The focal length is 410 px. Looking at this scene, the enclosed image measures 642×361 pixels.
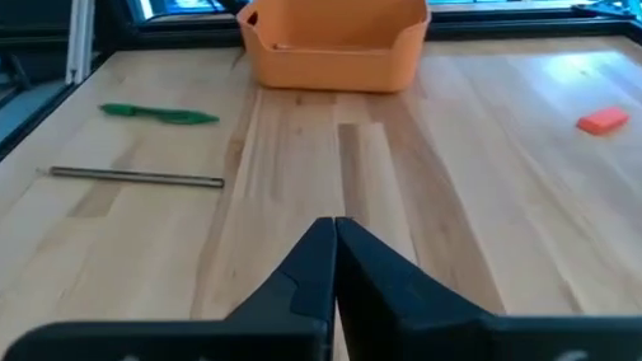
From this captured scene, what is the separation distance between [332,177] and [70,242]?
0.20 meters

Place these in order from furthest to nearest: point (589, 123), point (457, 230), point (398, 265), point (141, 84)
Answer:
1. point (141, 84)
2. point (589, 123)
3. point (457, 230)
4. point (398, 265)

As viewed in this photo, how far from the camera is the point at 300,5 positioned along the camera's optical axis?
523 millimetres

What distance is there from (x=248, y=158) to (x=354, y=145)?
3.80 inches

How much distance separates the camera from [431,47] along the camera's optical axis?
0.57m

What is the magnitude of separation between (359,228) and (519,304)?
0.632 ft

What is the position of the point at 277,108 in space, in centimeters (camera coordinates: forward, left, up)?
(43.6, 4.7, 7.7)

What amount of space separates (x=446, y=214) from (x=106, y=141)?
31.8 centimetres

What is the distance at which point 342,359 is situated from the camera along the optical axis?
8.74 inches

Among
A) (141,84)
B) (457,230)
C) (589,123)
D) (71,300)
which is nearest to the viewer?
(71,300)

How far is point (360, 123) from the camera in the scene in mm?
410

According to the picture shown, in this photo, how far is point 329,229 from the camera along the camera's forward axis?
0.317 ft

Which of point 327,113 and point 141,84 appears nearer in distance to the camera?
point 327,113

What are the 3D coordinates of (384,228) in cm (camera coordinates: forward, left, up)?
(29.8, -4.4, -3.3)

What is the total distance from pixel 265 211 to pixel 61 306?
0.14 metres

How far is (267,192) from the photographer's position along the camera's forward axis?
0.33 meters

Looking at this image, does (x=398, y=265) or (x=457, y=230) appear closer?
(x=398, y=265)

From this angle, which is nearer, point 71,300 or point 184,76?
point 71,300

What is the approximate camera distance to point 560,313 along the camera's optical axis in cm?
24.4

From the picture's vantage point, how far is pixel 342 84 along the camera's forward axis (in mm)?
453

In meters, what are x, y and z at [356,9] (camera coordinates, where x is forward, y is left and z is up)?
(0.516, -0.044, 0.217)

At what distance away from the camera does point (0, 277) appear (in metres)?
0.26

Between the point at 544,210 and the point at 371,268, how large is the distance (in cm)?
28.1
